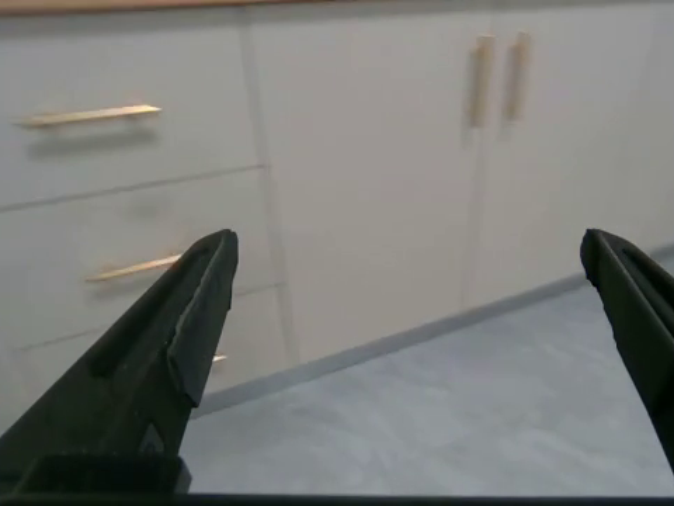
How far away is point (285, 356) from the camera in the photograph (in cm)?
101.1

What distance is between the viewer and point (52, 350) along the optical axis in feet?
2.573

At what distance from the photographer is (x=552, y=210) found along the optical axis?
108.7 centimetres

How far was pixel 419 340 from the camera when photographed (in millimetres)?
1112

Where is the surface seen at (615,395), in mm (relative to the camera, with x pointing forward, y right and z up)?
(1012, 653, -335)

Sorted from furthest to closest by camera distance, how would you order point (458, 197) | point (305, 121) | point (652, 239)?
point (652, 239)
point (458, 197)
point (305, 121)

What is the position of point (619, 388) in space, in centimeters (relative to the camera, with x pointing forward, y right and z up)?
(102.5, 67.3, -32.3)

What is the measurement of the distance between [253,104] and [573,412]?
92.5cm

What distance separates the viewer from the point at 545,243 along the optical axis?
45.34 inches

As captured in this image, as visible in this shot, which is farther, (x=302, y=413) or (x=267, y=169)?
(x=302, y=413)

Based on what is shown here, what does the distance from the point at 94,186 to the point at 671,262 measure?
61.86 inches

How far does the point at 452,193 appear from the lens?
0.929 meters

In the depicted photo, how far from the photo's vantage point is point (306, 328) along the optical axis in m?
0.984

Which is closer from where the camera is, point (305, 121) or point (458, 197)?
point (305, 121)

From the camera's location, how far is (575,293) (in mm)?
1227

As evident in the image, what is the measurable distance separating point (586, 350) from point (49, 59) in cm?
119.1

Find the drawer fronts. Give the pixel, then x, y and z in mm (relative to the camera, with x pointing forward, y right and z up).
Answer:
(91, 211), at (678, -346, 59)

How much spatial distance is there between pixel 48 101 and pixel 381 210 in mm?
538
